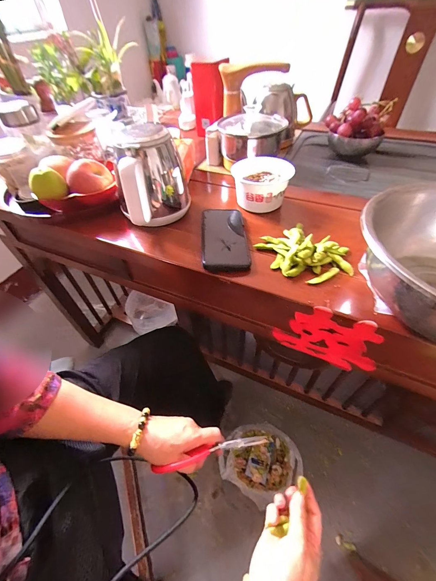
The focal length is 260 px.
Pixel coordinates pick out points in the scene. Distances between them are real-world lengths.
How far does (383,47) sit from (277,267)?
151.7 centimetres

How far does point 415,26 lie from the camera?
1125 millimetres

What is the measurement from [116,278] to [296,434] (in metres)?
0.810

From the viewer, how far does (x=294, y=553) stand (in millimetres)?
294

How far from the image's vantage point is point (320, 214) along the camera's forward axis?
0.511 meters

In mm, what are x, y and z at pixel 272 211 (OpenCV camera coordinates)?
(109, -159, 515)

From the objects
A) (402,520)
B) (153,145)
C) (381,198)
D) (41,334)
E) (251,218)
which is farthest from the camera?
(41,334)

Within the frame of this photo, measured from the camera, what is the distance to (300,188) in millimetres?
567

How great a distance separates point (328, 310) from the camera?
352 mm

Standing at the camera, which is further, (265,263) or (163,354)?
(163,354)

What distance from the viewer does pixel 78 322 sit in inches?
42.62

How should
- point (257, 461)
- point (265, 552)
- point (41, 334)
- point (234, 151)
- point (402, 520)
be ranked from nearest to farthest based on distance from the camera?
point (265, 552) → point (234, 151) → point (257, 461) → point (402, 520) → point (41, 334)

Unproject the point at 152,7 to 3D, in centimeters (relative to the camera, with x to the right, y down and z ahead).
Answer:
(-37.6, -160.4, 143.2)

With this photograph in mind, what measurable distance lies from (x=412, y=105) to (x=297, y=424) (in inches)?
63.08

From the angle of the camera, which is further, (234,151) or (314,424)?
(314,424)

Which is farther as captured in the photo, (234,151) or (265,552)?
(234,151)

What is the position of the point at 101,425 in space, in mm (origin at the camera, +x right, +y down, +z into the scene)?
(-154, 179, 333)

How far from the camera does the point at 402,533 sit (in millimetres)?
750

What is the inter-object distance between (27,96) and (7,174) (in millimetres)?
232

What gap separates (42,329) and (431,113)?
223.4 cm

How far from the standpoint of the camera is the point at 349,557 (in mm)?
699

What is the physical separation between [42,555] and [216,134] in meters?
0.779

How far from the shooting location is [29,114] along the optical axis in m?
0.537
